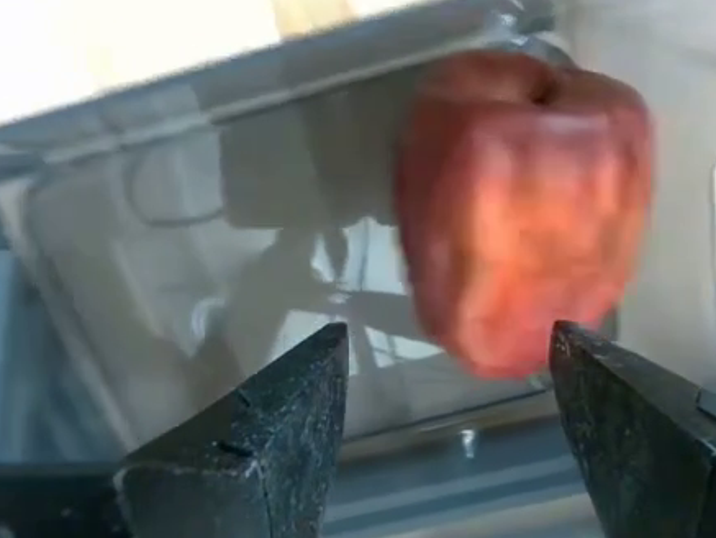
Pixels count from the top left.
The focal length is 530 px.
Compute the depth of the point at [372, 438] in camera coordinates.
0.196 m.

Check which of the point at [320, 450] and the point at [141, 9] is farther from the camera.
The point at [141, 9].

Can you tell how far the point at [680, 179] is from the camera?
0.158 m.

